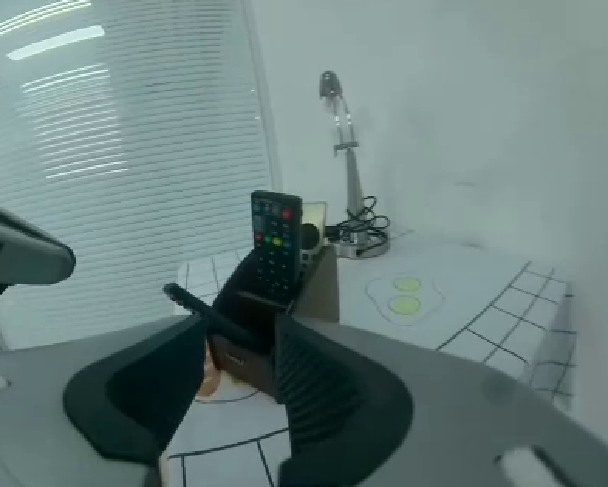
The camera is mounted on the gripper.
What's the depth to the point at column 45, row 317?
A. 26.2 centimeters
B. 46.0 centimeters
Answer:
B.
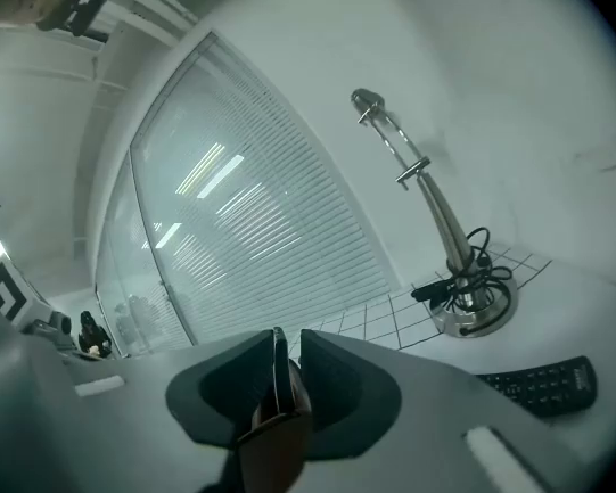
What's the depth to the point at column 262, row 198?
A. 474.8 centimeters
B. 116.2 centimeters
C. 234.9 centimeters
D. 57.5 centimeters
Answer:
D.
